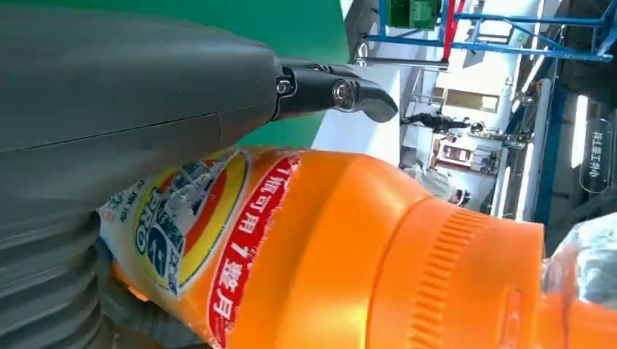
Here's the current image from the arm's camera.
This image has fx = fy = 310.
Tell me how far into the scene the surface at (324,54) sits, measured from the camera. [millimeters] Roughly 717mm from the viewpoint.
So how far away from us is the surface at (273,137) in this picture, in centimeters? Depth: 57.6cm.
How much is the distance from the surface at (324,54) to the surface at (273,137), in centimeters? Somewhere around 26.9cm.
